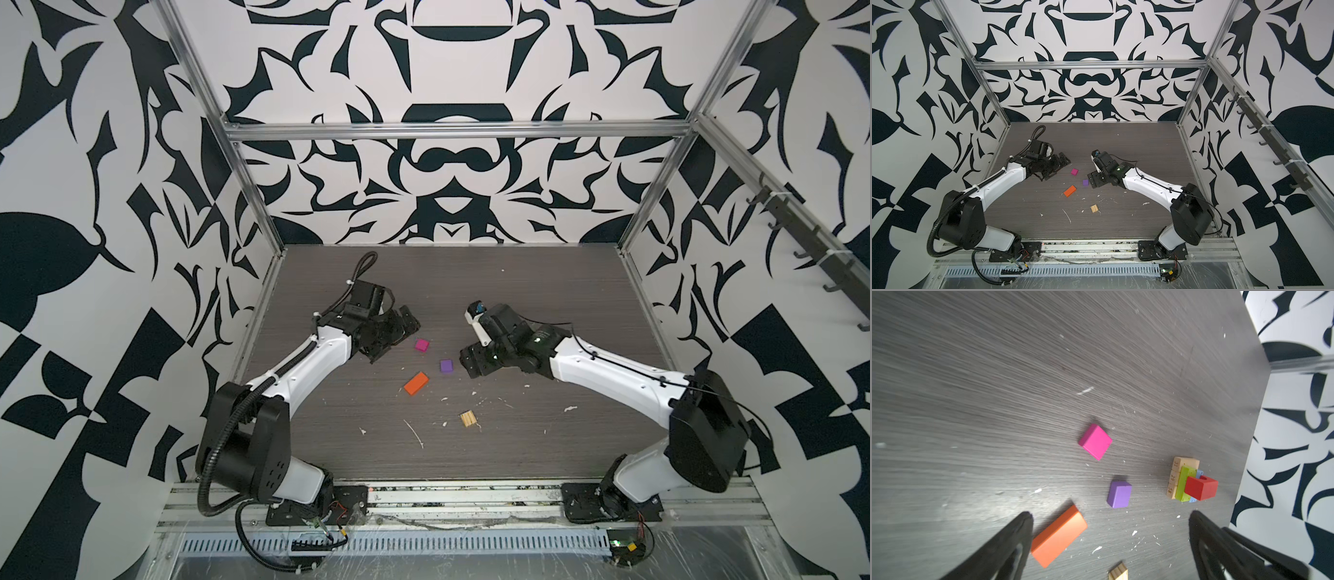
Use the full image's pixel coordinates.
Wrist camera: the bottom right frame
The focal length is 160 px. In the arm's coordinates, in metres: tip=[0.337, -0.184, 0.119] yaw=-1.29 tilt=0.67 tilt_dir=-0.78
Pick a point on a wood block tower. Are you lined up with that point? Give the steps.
Wood block tower: pixel (1178, 477)
Going straight down, the gripper lands at: (1052, 465)
Offset right in the image: about 0.226 m
Offset up in the image: about -0.068 m
Image right, in the arm's axes = (cos(yaw), sin(yaw)) = (cos(-1.29), sin(-1.29)) = (0.277, -0.961)
Image up, in the arm's axes = (-sin(yaw), cos(yaw)) = (0.961, 0.277)
Move = offset right * image right + offset up * image up = 0.226 * (0.277, -0.961) + (-0.068) * (0.961, 0.277) = (-0.003, -0.236) m
New position = tip + move = (0.337, -0.184) + (-0.003, -0.236) = (0.334, -0.420) m
Length of the move = sqrt((-0.003)^2 + (-0.236)^2) = 0.236 m
Lined up (within 0.02 m)? 0.236 >= 0.02, so no
